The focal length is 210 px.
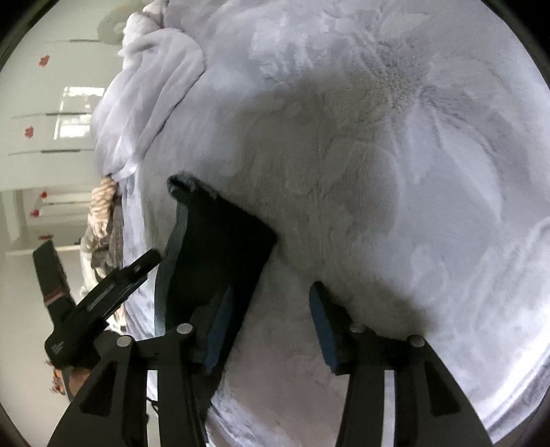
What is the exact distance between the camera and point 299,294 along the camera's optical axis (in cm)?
12.6

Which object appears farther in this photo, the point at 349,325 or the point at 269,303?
the point at 269,303

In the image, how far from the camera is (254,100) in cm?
15.2

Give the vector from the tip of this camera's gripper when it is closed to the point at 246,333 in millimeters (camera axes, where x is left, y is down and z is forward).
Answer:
(20, 46, 32)

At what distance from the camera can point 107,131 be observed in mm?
426

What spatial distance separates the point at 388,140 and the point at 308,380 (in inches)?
6.14

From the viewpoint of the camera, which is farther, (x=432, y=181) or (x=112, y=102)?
(x=112, y=102)

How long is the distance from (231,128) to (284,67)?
0.07 m

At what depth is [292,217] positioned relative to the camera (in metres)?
0.13

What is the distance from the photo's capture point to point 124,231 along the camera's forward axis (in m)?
0.59

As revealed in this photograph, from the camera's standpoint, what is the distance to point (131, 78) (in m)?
0.34

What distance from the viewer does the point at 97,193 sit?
546 mm

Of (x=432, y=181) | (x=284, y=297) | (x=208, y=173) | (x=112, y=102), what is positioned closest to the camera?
(x=432, y=181)

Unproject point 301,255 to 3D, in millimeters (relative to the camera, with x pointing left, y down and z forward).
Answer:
(-19, 13, 126)

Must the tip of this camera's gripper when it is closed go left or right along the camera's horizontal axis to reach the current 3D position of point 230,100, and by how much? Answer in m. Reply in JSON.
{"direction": "left", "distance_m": 0.039}

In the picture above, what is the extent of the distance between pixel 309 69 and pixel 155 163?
32.3 cm

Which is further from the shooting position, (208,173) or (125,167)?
(125,167)

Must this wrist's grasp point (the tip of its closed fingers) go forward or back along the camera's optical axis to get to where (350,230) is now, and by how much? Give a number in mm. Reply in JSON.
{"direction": "back", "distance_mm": 25}

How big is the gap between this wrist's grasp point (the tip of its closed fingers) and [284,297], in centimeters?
1.2

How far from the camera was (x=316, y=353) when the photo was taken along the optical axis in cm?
11.6

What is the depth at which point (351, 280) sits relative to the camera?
10.4cm

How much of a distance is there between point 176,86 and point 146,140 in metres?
0.15

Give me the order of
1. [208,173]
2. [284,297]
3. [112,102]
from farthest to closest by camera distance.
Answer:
[112,102] → [208,173] → [284,297]

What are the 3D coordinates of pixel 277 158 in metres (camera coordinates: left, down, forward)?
(-0.006, -0.051, 0.137)

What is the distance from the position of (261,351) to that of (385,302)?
0.11 metres

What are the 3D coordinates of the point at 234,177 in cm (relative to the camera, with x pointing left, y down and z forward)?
(2.9, -4.7, 16.9)
